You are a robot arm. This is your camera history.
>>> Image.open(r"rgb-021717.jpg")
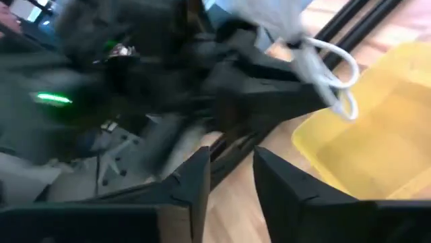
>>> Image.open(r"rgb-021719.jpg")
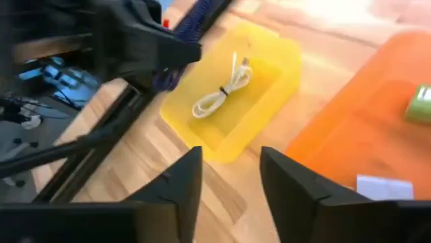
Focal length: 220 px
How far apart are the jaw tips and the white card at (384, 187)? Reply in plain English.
18.0 centimetres, roughly.
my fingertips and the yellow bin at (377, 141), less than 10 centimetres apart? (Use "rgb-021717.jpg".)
No.
